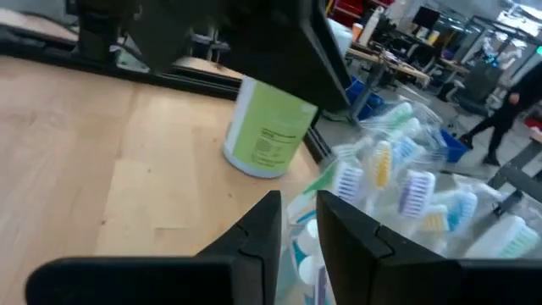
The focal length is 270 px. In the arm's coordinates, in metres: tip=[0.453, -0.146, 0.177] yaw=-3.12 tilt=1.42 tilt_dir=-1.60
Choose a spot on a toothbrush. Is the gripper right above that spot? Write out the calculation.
Toothbrush: pixel (511, 238)
Spot straight below the gripper: below the image
Offset right in the image ≈ 0.112 m
Offset up in the image ≈ 0.011 m
Image right, in the arm's axes = (cos(yaw), sin(yaw)) = (cos(-3.12), sin(-3.12)) = (-1.000, -0.022)
Image up, in the arm's axes = (-sin(yaw), cos(yaw)) = (0.022, -1.000)
Move = offset right × image right + offset up × image up = 0.112 × (-1.000, -0.022) + 0.011 × (0.022, -1.000) = (-0.112, -0.013) m
Target = tip + move = (0.453, -0.146) + (-0.112, -0.013) = (0.341, -0.159) m
Distance to move = √((-0.112)² + (-0.013)²) = 0.113 m
Lined up (within 0.02 m)? 0.113 ≥ 0.02, so no
